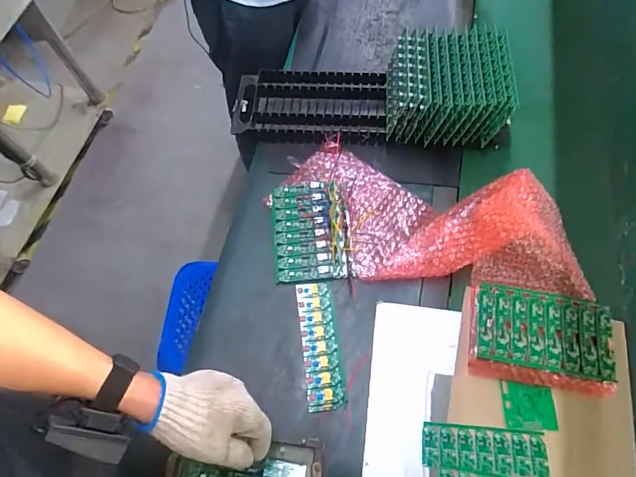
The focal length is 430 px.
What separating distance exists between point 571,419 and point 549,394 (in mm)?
34

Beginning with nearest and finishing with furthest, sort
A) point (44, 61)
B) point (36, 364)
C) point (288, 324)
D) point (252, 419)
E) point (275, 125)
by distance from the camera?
point (36, 364) < point (252, 419) < point (288, 324) < point (275, 125) < point (44, 61)

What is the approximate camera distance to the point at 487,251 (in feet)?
1.939

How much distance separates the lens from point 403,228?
0.650 meters

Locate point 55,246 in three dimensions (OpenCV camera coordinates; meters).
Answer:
(-0.884, 0.025, 1.456)

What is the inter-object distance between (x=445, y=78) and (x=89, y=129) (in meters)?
1.393

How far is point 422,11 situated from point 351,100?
271 mm

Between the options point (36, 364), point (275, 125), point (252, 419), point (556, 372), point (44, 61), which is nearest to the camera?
point (36, 364)

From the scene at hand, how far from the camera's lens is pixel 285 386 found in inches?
22.44

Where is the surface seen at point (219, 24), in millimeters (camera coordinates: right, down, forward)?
(-172, -374, 752)

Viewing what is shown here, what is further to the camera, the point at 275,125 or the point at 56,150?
the point at 56,150

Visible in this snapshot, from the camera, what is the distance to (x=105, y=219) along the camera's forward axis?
4.996 feet

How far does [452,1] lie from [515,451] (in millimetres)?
809

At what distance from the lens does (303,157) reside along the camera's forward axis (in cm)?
70.5

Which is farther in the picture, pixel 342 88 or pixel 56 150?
pixel 56 150

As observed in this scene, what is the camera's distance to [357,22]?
85.0 centimetres

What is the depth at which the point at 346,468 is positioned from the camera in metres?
0.518

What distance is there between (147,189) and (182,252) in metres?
0.318

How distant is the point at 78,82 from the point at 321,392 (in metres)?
1.506

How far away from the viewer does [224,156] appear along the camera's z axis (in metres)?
1.663

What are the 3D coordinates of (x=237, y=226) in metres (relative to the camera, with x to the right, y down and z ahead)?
(-0.131, -0.019, 0.698)

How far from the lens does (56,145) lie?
1.570m

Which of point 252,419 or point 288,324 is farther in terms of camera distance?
point 288,324
